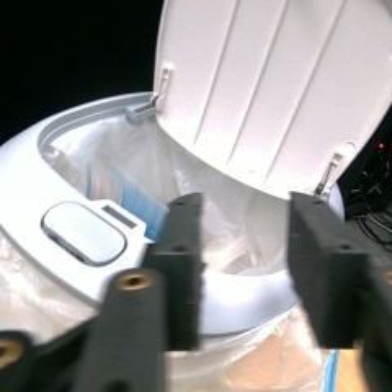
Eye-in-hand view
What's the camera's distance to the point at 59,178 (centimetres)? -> Its depth is about 17.9 centimetres.
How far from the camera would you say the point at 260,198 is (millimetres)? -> Maybe 305 millimetres.
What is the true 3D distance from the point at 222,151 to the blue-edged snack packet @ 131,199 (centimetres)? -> Around 8.4 centimetres, point to point.
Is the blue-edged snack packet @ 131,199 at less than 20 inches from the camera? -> yes
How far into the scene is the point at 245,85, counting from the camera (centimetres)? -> I'd say 24.8 centimetres.
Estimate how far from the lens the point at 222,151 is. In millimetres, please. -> Approximately 275 millimetres.
